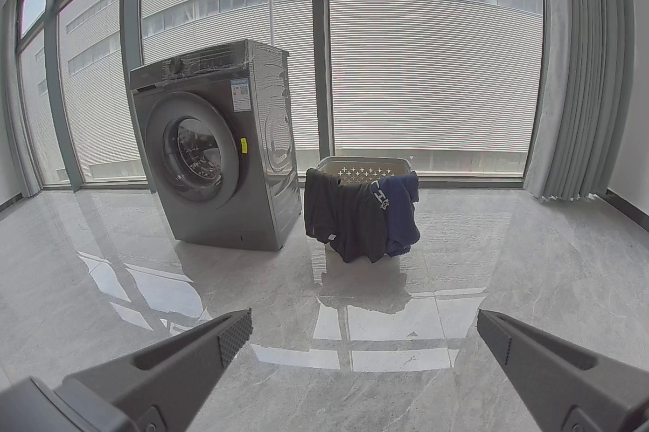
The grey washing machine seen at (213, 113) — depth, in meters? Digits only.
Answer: 0.724
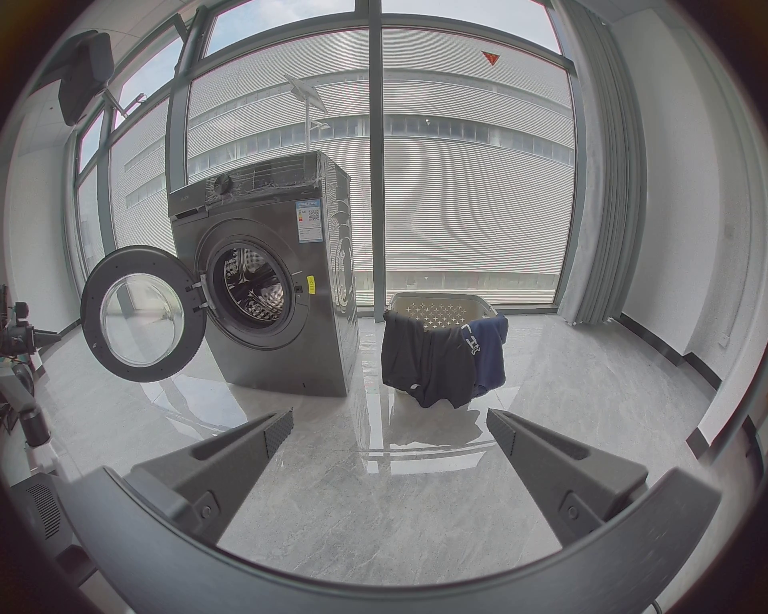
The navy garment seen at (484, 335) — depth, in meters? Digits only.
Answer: 0.605
